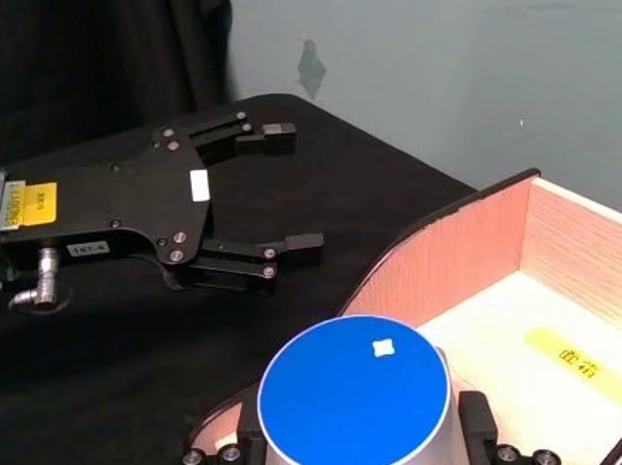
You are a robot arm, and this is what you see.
The box located at x=577, y=335 is how far from the spot at x=53, y=243? Use cm. Reply in plain English. Answer: Straight line: 24.2 cm.
I want the one farther from the camera, the box located at x=577, y=335 or the spot at x=489, y=37. Reply in plain English. Answer: The spot at x=489, y=37 sits farther back.
how far is it the yellow label located at x=580, y=365 to the spot at x=270, y=105
Use cm. Reply in plain English. Answer: Estimated: 58.9 cm.
Nearer to camera: the yellow label located at x=580, y=365, or the spot at x=125, y=403? Reply in plain English. Answer: It's the yellow label located at x=580, y=365.
In terms of depth, which comes first from the camera: the spot at x=53, y=243 or the spot at x=236, y=305? Reply in plain English. Answer: That's the spot at x=53, y=243.
Roughly how far is the spot at x=489, y=37 from the spot at x=418, y=135 in the actual scene? Use cm. Reply in plain English. Answer: I'd say 14.3 cm.
